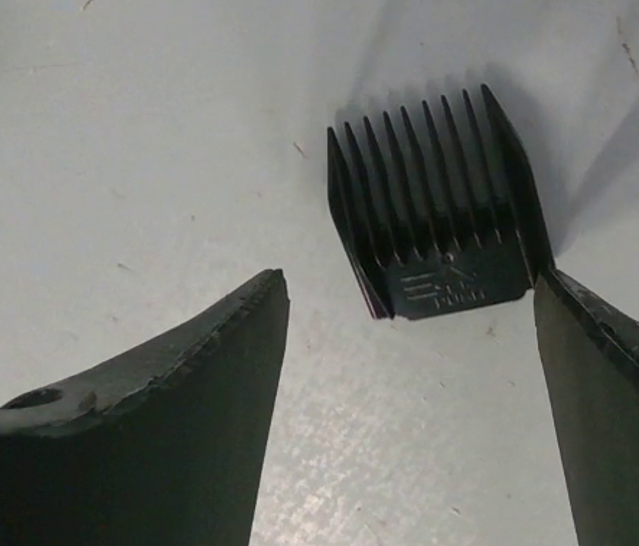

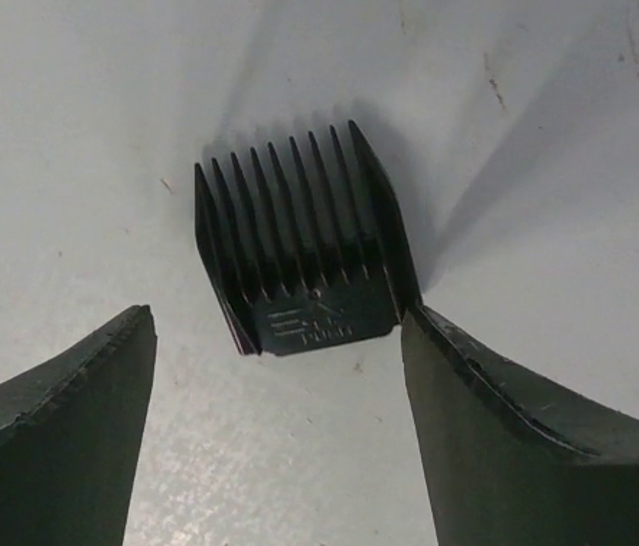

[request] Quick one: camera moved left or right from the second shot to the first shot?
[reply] left
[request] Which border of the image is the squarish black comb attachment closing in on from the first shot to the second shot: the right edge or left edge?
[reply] left edge
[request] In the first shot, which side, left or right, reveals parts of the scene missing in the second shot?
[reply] left
